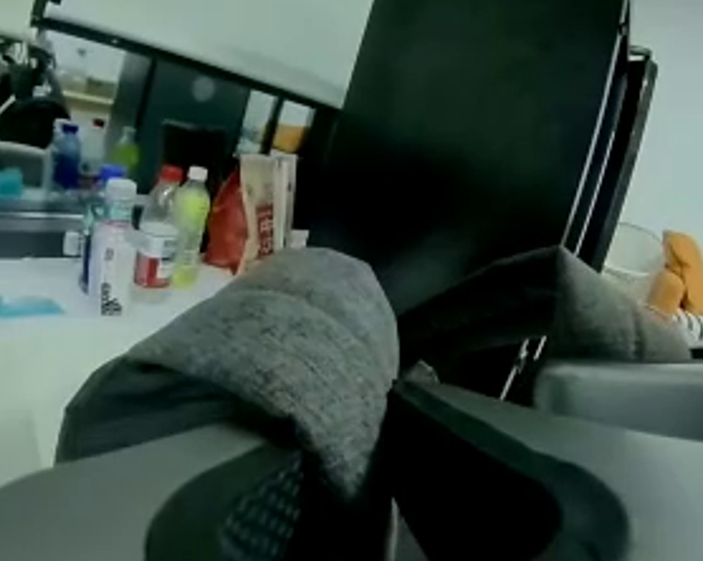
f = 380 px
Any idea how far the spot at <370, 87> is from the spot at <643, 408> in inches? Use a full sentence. In the real scene, the spot at <370, 87> and the spot at <643, 408> are separated by 19.7 inches, point to point.
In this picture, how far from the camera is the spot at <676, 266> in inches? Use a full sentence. From the viewpoint of this photo, the spot at <676, 266> is 68.1 inches away.
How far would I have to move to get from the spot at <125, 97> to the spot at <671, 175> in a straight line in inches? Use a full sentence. A string stretched from the spot at <125, 97> to the spot at <671, 175> would measure 113.4 inches.
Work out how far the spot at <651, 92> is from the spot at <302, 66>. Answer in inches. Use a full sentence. The real-world distance between the spot at <651, 92> and the spot at <302, 66> is approximately 27.6 inches.
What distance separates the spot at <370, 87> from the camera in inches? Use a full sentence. In camera coordinates, the spot at <370, 87> has a depth of 19.0 inches.
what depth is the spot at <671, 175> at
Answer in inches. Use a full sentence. The distance between the lens and the spot at <671, 175> is 75.2 inches.
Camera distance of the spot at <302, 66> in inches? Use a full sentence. Seen from the camera, the spot at <302, 66> lies at a depth of 27.6 inches.
